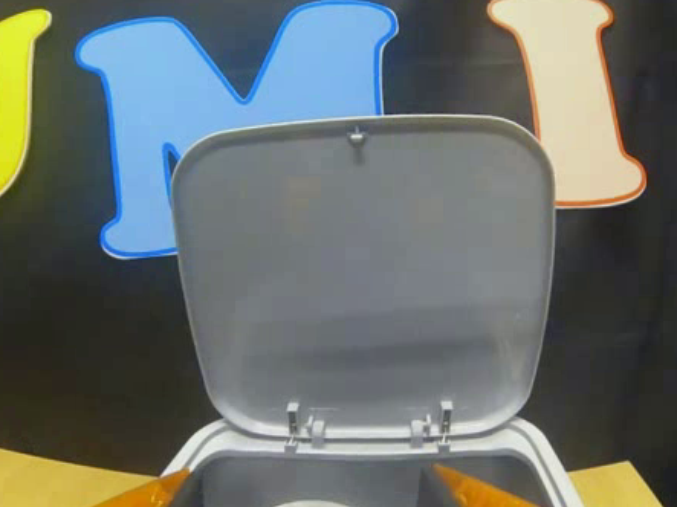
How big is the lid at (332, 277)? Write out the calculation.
Real span ≈ 19.8 cm
Endpoints: (182, 277), (549, 277)
Span in pixels = 549 - 182 = 367 px
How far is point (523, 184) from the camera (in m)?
0.221
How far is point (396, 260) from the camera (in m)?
0.244
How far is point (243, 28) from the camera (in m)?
0.455
